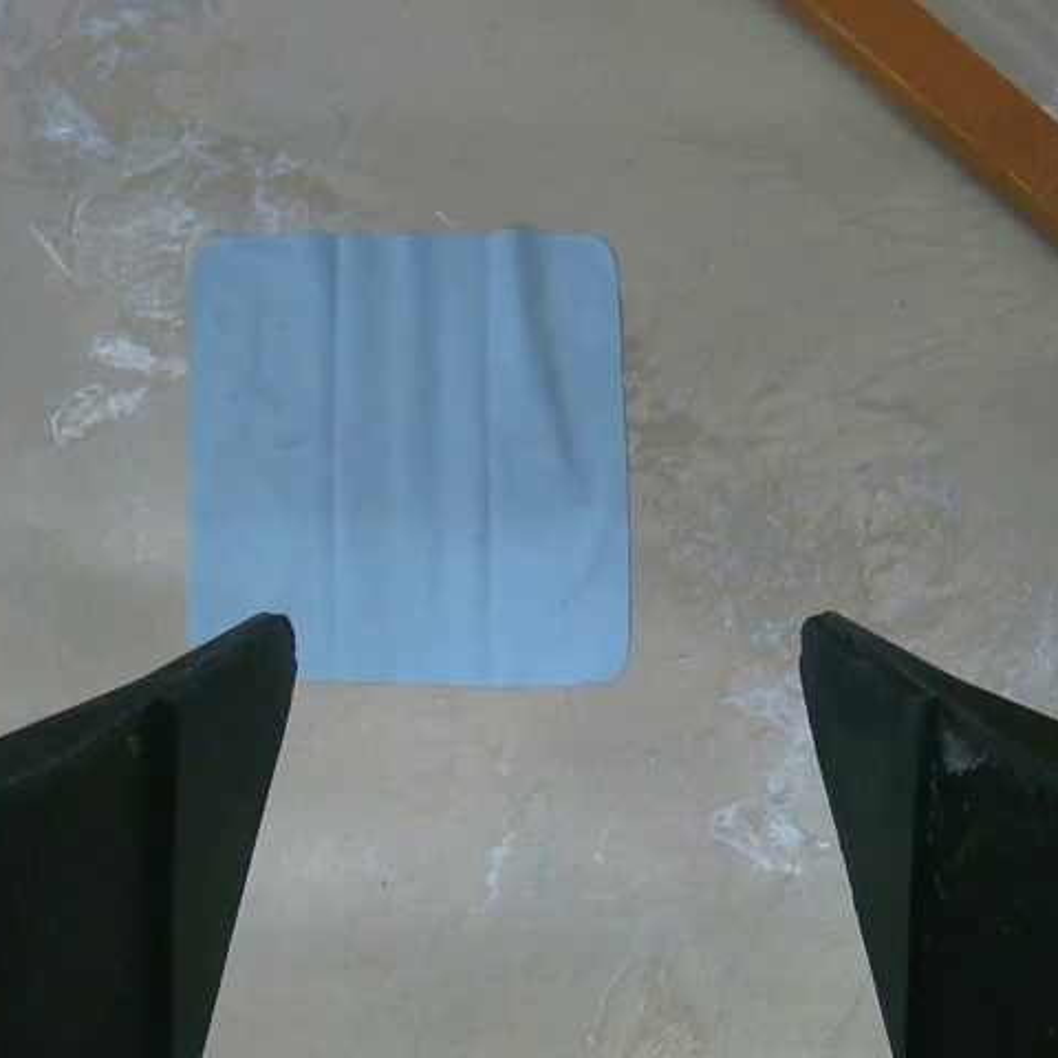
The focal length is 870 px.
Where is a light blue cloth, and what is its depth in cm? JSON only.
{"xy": [406, 452], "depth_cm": 26.4}
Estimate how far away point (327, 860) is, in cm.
27.1
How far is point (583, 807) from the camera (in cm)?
26.6
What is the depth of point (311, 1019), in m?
0.27
